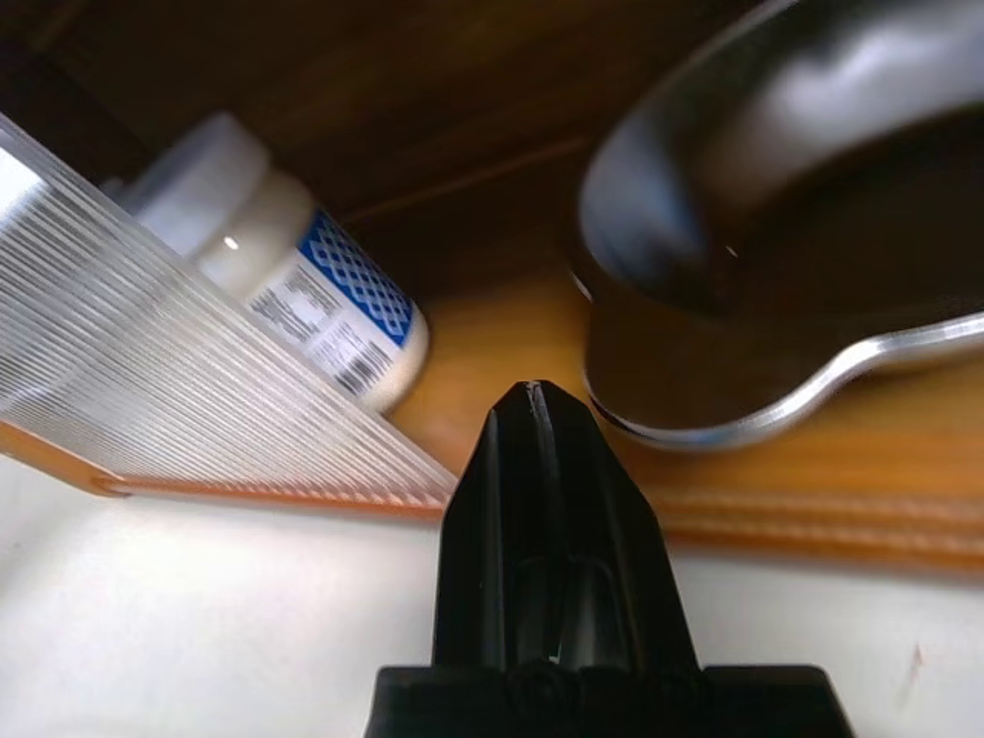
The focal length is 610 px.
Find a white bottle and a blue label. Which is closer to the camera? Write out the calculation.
White bottle: at (237, 216), depth ≈ 16.3 cm
Blue label: at (326, 246), depth ≈ 18.5 cm
Compare the depths: 16.3 < 18.5
Closer to the camera: white bottle
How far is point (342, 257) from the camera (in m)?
0.189
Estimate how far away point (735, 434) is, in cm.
9.3
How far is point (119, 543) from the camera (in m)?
0.274
